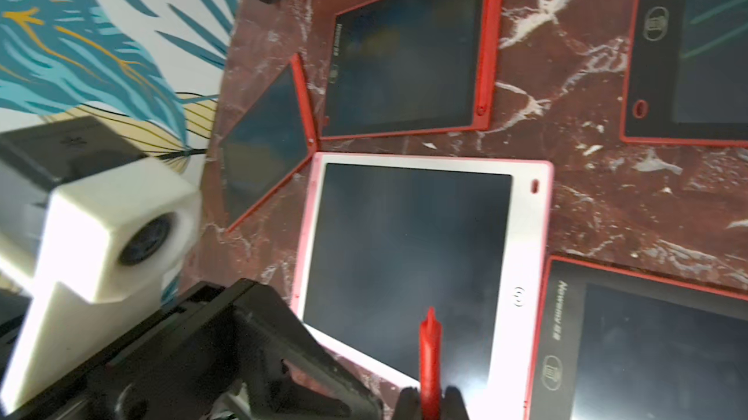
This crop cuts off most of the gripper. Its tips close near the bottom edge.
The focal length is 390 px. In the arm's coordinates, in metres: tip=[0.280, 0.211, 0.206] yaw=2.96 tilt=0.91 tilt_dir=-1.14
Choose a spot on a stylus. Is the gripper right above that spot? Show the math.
Stylus: pixel (429, 343)
Spot straight below the gripper: (613, 336)
Error right in the picture ≈ 0.008 m (measured in the arm's xy plane; from this camera angle, the point appears left of the landing spot)
Error up in the picture ≈ 0.016 m
Picture right, in the arm's axes = (cos(yaw), sin(yaw)) = (cos(2.96), sin(2.96)) = (-0.984, 0.181)
Picture up, in the arm's axes = (-sin(yaw), cos(yaw)) = (-0.181, -0.984)
Move = error right × picture right + error up × picture up = 0.008 × (-0.984, 0.181) + 0.016 × (-0.181, -0.984) = (-0.011, -0.014) m
Goal = tip + move = (0.280, 0.211) + (-0.011, -0.014) = (0.269, 0.197) m
Length of the move = √((-0.011)² + (-0.014)²) = 0.018 m
Lined up (within 0.02 m)? 0.018 < 0.02, so yes
